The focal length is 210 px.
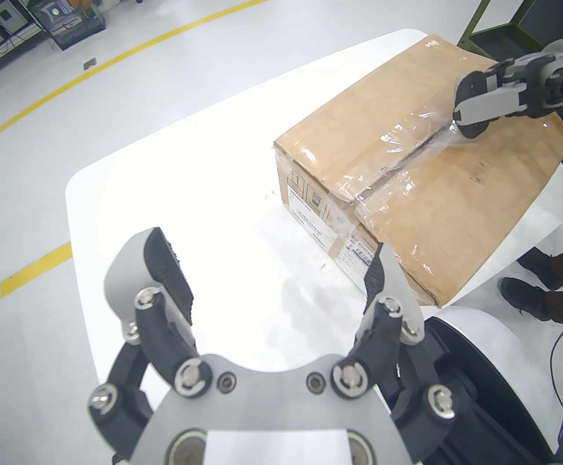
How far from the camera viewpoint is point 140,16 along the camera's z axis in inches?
68.34

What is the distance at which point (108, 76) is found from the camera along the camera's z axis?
4.963 ft

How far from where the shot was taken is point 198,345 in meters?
0.343

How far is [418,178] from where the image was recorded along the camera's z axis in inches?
8.40

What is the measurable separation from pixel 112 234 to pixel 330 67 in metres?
0.618

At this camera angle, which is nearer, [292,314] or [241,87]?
[292,314]

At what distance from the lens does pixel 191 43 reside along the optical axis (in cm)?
153.1

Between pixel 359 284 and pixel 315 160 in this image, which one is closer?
pixel 315 160

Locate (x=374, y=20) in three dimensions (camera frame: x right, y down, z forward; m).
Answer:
(0.769, -1.615, 1.458)

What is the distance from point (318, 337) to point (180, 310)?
0.982ft

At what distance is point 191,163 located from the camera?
451 millimetres

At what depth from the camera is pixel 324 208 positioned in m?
0.247

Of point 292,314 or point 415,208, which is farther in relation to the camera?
point 292,314

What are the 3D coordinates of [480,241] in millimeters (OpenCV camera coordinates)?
(200, 7, 191)

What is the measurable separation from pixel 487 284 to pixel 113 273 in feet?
4.251

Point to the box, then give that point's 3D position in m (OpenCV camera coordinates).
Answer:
[422,198], at (0.150, -0.036, 0.206)

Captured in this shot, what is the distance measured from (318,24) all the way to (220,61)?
2.632 feet

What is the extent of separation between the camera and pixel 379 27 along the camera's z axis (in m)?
1.425
